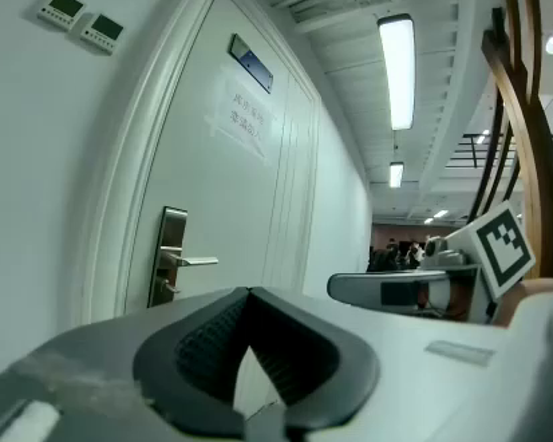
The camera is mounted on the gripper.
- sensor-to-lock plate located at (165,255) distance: 47.4 cm
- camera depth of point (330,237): 172.7 cm
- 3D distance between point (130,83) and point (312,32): 141.8 cm
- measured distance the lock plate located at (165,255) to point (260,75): 78.5 cm
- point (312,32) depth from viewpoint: 107.4 cm
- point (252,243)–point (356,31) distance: 153.8 cm
